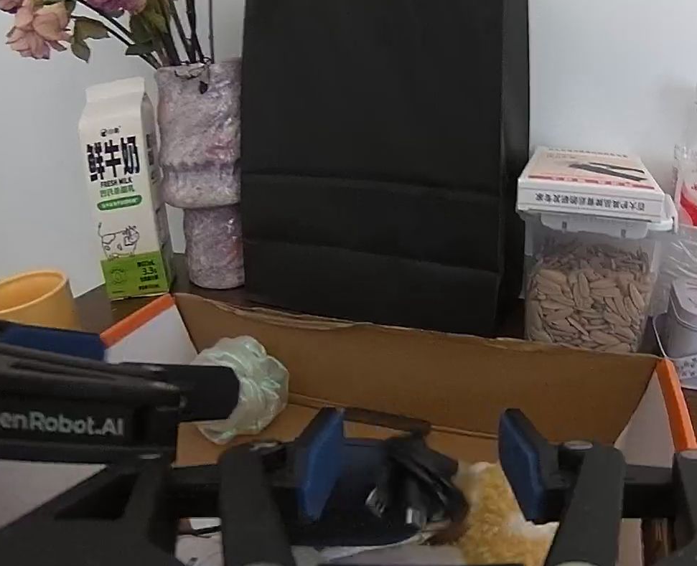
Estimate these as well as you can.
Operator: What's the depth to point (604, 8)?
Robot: 0.391 metres
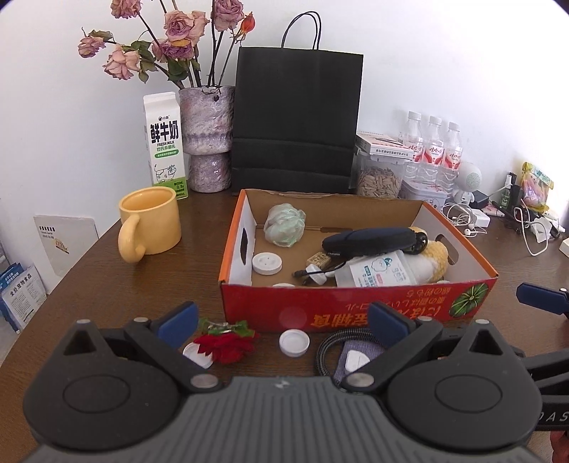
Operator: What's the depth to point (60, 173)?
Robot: 0.679 metres
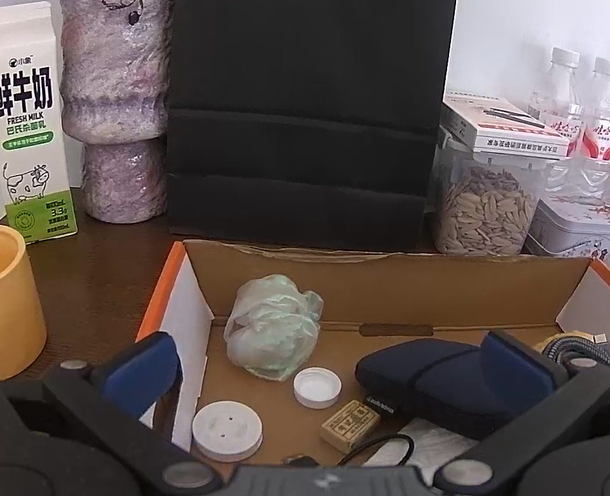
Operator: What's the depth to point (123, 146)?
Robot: 0.449 metres
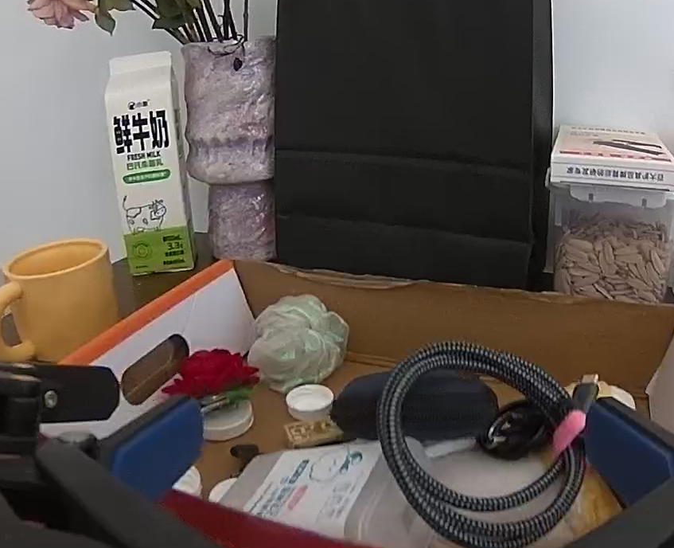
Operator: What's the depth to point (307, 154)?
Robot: 0.561 metres
